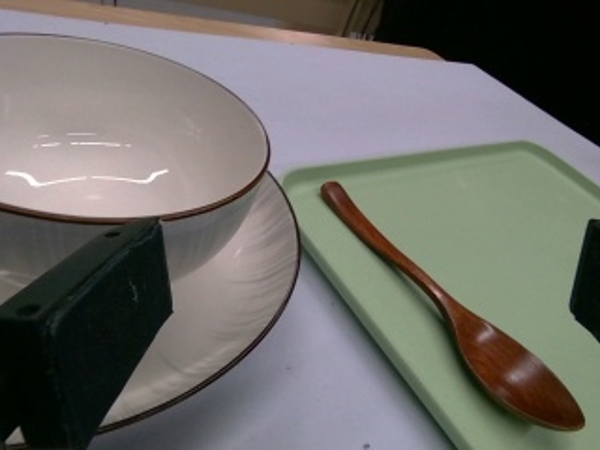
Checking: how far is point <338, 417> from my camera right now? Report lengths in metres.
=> 0.169 m or so.
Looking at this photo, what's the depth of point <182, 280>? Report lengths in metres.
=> I'd estimate 0.189 m.
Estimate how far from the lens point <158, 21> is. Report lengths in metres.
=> About 0.452 m.
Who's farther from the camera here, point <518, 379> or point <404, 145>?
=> Point <404, 145> is farther.
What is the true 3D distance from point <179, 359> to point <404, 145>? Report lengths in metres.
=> About 0.289 m.
